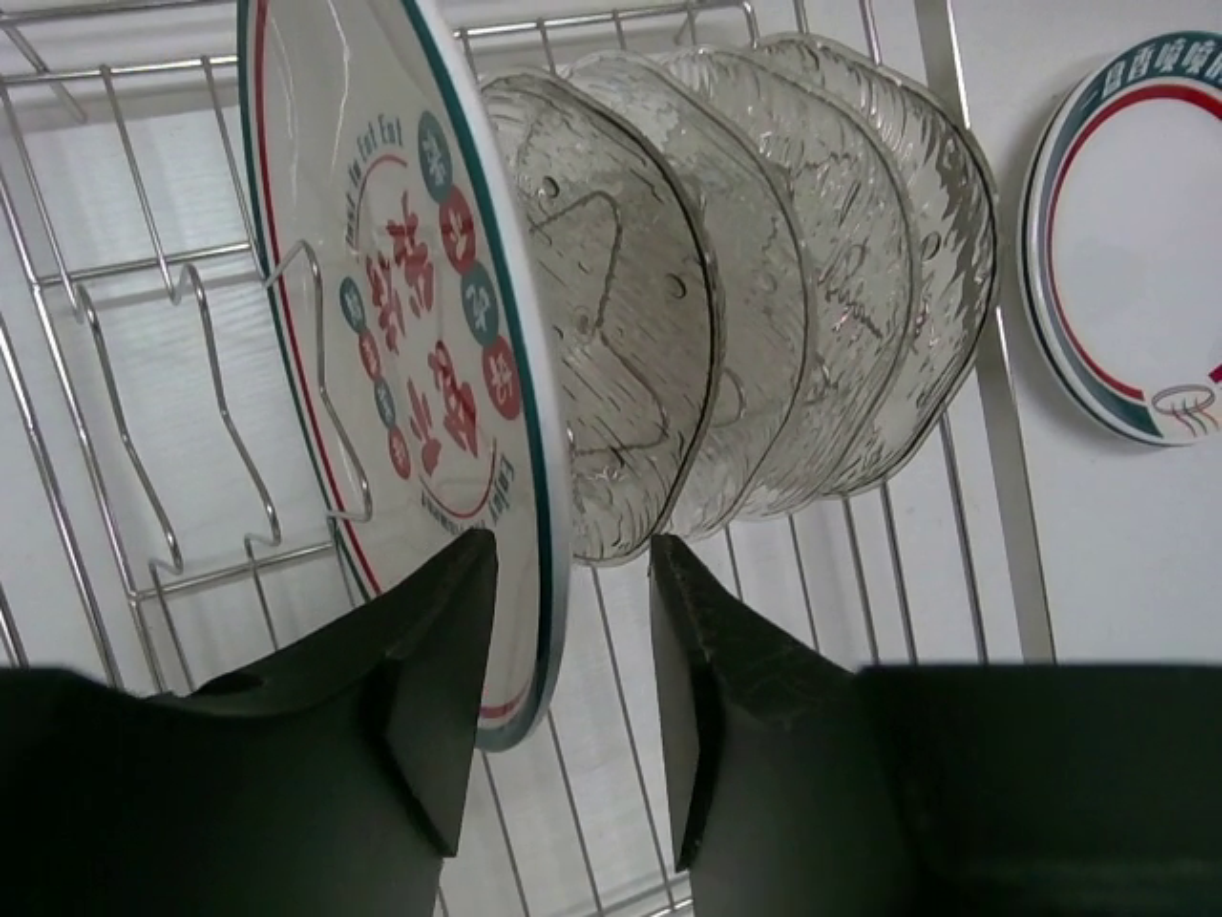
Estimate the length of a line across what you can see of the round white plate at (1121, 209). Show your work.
True span: about 17.5 cm
Edges: (1120, 56), (1120, 430)
Span in the image = 430 - 56 = 374 px
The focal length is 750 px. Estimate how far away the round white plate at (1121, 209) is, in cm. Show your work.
Distance from the camera = focal length * true span / span in the image = 750 * 17.5 / 374 = 35.1 cm
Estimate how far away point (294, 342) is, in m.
0.271
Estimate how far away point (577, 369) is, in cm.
24.8
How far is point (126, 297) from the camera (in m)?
0.268
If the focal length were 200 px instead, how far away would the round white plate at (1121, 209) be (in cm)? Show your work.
Distance from the camera = focal length * true span / span in the image = 200 * 17.5 / 374 = 9.4 cm
